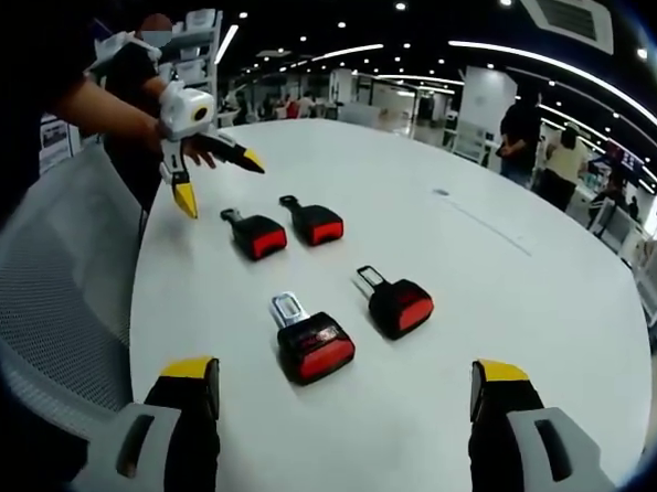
From where this photo was taken, how far away is point (357,393) in cm? Answer: 15.5 cm
How far is point (468,141) from where the picture was taken in cm? Answer: 259.0 cm
How far away does point (440,426) sit from the point where this was shot in cm? Answer: 12.6 cm
what is the distance from camera to point (258,76) minus the distance to point (461,289)
I need it in cm. Answer: 483.9 cm
From the camera's point of view, is point (229,395) or point (211,333) farther away? Answer: point (211,333)
